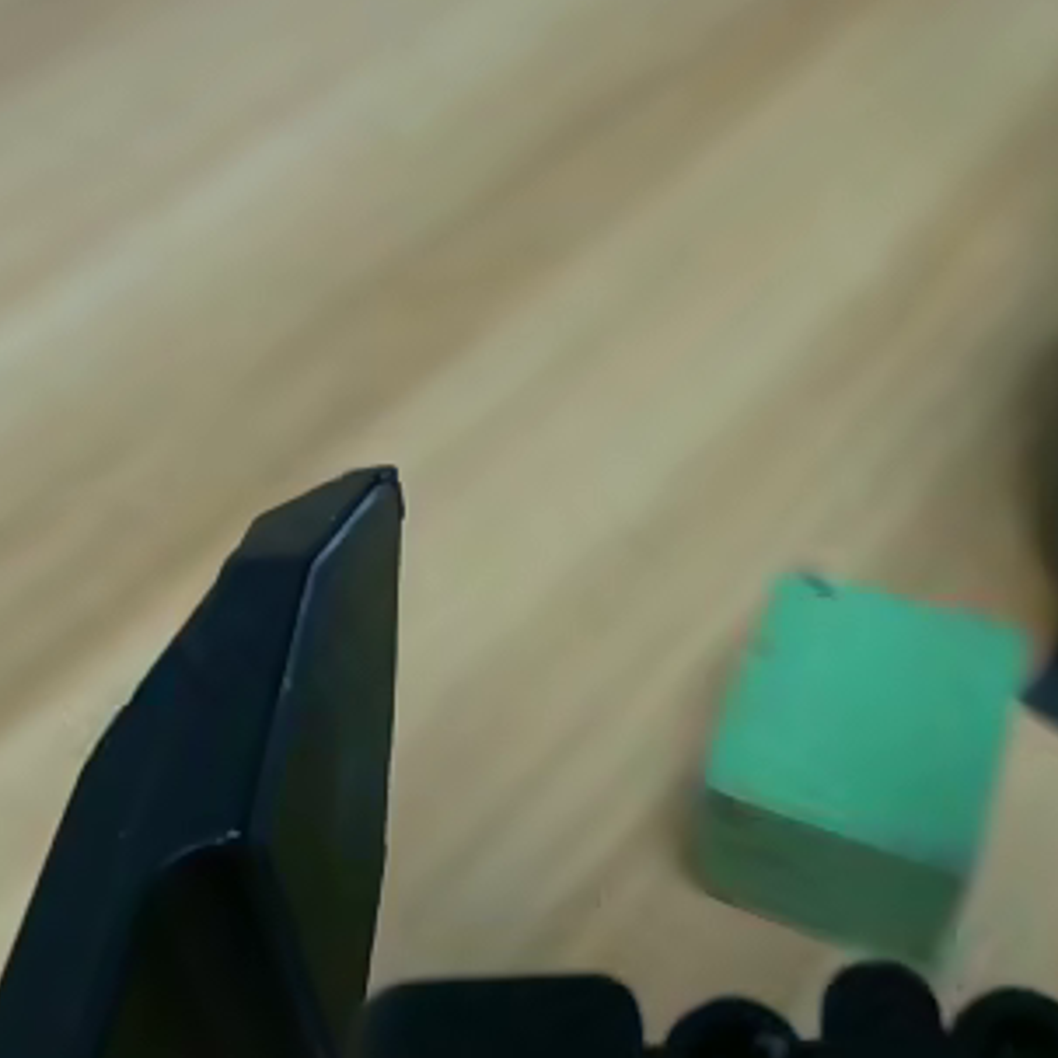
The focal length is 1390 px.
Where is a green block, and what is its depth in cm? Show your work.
Position in the image: (867, 714)
Opposite edges: (809, 930), (899, 600)
Span in the image = √((899 - 809)² + (930 - 600)²) = 342 px
True span ≈ 5.4 cm
Depth = focal length · true span / span in the image = 1390 · 5.4 / 342 = 21.9 cm
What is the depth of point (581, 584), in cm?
27.4
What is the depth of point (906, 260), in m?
0.33
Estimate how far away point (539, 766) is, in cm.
24.8
